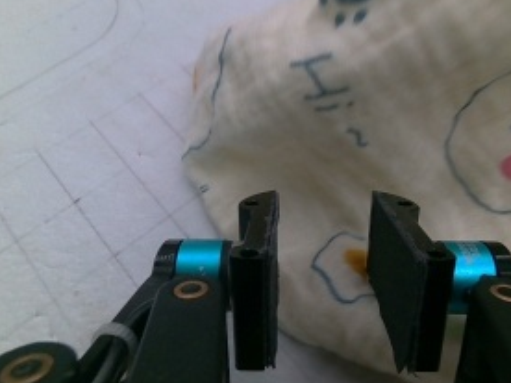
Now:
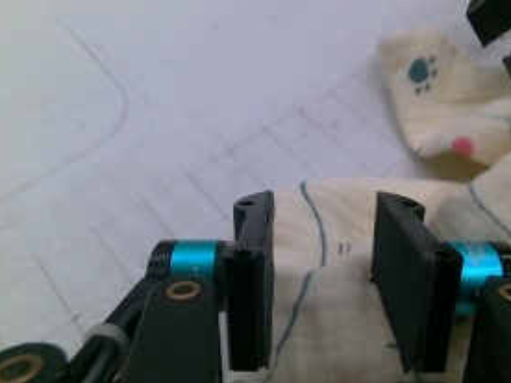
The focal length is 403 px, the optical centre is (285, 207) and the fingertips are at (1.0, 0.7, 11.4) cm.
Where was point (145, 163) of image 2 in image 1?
[139, 59]
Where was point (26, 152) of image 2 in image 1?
[20, 54]
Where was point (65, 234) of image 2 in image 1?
[63, 126]
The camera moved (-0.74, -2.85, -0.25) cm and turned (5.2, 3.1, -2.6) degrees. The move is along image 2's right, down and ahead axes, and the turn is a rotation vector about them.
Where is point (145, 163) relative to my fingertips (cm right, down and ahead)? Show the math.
In image 1: (139, 59)
Lens distortion: small
Corrected for the turn = (139, 59) rotated by (-5.2, -3.1, 2.6) degrees = (125, 90)
Shift in y = 90 - 163 = -73 px
Pixels from centre = 90 - 207 = -117 px
Depth = (focal length * move down - pixels from centre * move ahead) / shift = (403 * (-2.85) - (-117) * (-0.25)) / (-73) = (-1148.55 - 29.25) / (-73) = -1177.8 / (-73) = 16.1 cm
Right of the camera = (x - centre x) * depth / focal length = (145 - 285) * 16.1 / 403 = -5.6 cm
Down from the camera = (y - centre y) * depth / focal length = (163 - 207) * 16.1 / 403 = -1.8 cm
From the fingertips = (right, down, depth) - fingertips = (-5.6, -1.8, 16.1) - (1.0, 0.7, 11.4) = (-6.6, -2.5, 4.7) cm
Between the fingers? no
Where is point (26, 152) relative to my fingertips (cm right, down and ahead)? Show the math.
In image 1: (20, 54)
Lens distortion: small
Corrected for the turn = (20, 54) rotated by (-5.2, -3.1, 2.6) degrees = (3, 78)
Shift in y = 78 - 152 = -74 px
Pixels from centre = 78 - 207 = -129 px
Depth = (focal length * move down - pixels from centre * move ahead) / shift = (403 * (-2.85) - (-129) * (-0.25)) / (-74) = (-1148.55 - 32.25) / (-74) = -1180.8 / (-74) = 16.0 cm
Right of the camera = (x - centre x) * depth / focal length = (26 - 285) * 16.0 / 403 = -10.3 cm
Down from the camera = (y - centre y) * depth / focal length = (152 - 207) * 16.0 / 403 = -2.2 cm
From the fingertips = (right, down, depth) - fingertips = (-10.3, -2.2, 16.0) - (1.0, 0.7, 11.4) = (-11.3, -2.9, 4.6) cm
Between the fingers? no
